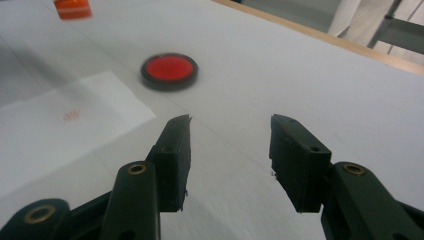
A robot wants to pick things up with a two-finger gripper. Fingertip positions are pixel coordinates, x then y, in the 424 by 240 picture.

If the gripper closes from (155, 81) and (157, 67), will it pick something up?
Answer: No

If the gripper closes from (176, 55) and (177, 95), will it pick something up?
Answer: Yes

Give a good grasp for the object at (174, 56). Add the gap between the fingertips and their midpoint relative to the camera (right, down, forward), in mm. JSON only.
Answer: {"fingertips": [[132, 75], [206, 71]], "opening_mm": 90, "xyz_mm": [-51, -57, 269]}

